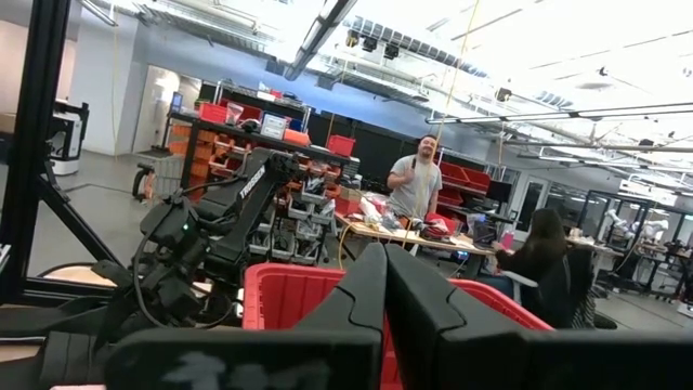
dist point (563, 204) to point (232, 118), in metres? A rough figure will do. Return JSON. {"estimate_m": 5.10}
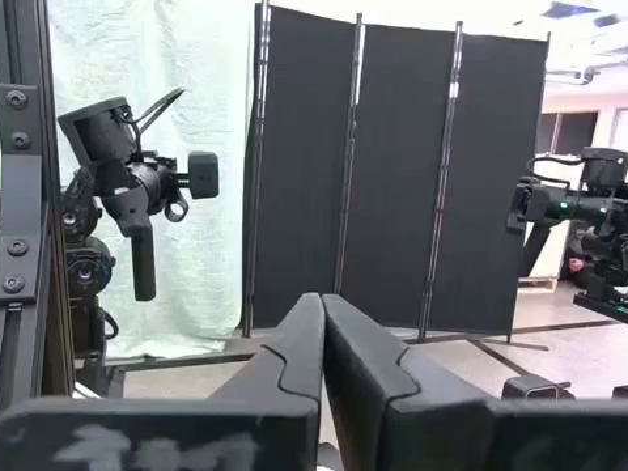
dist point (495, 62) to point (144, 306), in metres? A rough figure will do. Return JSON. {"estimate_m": 2.24}
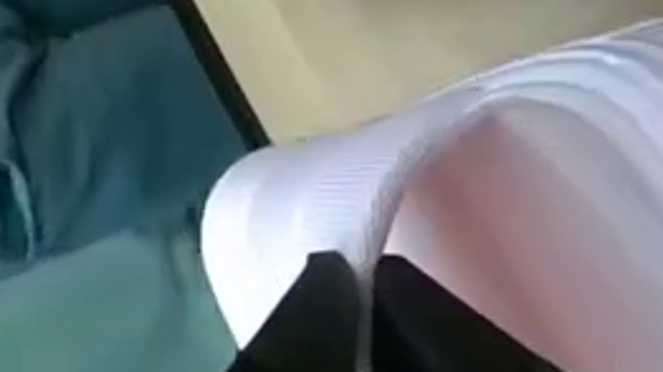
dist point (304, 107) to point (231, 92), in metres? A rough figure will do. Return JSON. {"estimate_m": 0.05}
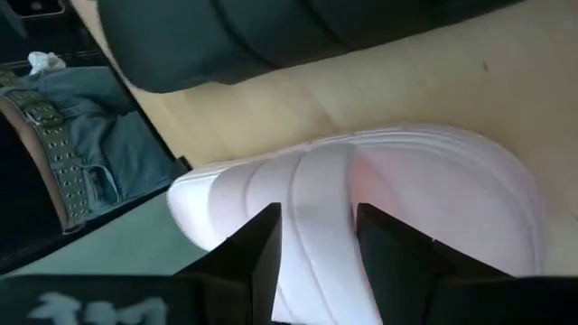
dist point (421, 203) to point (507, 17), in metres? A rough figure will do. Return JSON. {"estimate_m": 0.06}
